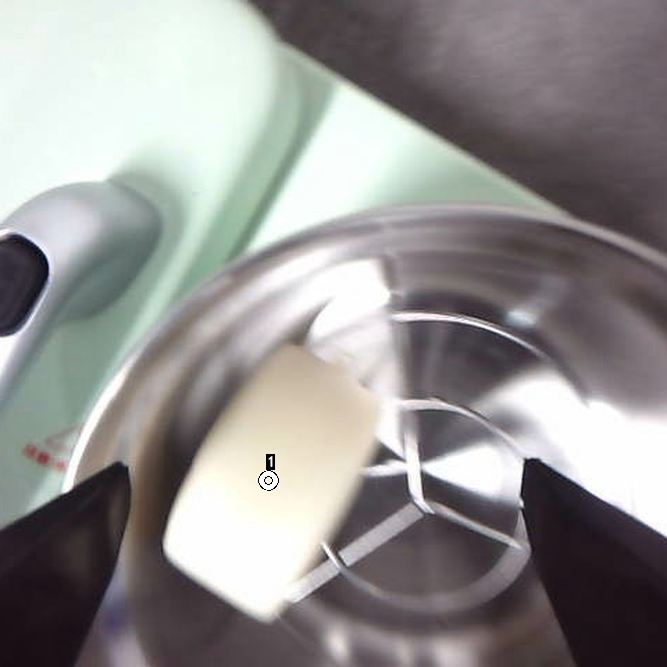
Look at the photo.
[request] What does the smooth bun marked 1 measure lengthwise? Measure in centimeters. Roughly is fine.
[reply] About 6 centimetres.
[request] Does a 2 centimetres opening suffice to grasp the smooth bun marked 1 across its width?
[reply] No.
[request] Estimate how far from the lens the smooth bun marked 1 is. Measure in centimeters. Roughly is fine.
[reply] About 13 centimetres.
